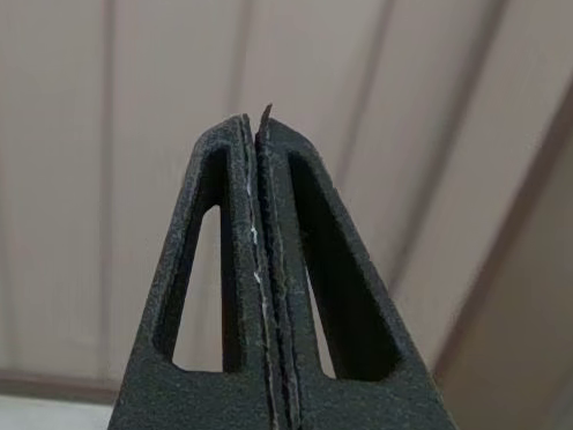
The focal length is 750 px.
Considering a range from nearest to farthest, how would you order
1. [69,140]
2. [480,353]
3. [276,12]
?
1. [276,12]
2. [69,140]
3. [480,353]

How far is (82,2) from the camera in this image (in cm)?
62.9

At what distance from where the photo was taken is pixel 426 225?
79.6 centimetres

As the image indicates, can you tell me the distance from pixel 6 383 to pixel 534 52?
0.775 metres

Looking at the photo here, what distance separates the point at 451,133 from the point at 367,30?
0.142m

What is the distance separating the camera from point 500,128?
0.610m

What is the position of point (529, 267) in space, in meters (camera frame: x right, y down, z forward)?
(0.251, 0.054, 0.836)

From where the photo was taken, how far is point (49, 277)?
0.858 meters

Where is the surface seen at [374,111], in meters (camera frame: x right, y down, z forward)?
(0.080, -0.098, 0.723)

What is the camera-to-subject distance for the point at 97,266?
85.0 cm

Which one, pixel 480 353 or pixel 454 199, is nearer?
pixel 454 199

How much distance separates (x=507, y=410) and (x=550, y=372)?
0.288 ft

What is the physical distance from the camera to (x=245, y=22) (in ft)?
2.141

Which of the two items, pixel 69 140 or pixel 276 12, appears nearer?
pixel 276 12

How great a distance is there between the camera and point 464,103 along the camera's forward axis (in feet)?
2.367

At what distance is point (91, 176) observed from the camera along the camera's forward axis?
759 mm

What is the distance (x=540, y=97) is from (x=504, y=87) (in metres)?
0.076

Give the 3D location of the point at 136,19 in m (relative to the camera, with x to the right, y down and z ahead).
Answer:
(-0.133, -0.173, 0.643)

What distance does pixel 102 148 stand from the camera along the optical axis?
73.6 cm

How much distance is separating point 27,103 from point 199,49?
17.8 centimetres

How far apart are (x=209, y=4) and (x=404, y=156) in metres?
0.251

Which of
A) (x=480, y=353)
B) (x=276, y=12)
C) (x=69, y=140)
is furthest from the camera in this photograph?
(x=480, y=353)
